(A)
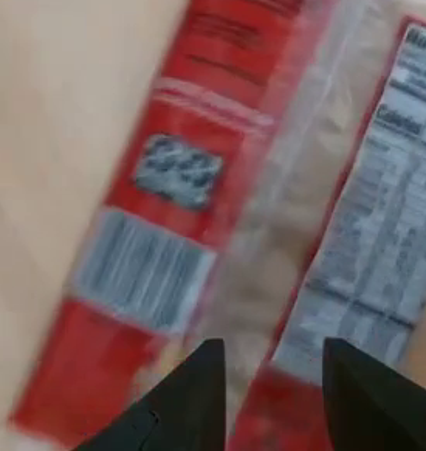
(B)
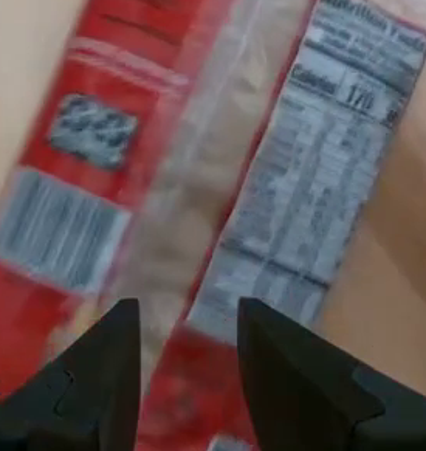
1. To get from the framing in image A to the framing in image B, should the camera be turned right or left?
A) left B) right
B
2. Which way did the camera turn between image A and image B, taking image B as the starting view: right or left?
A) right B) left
B
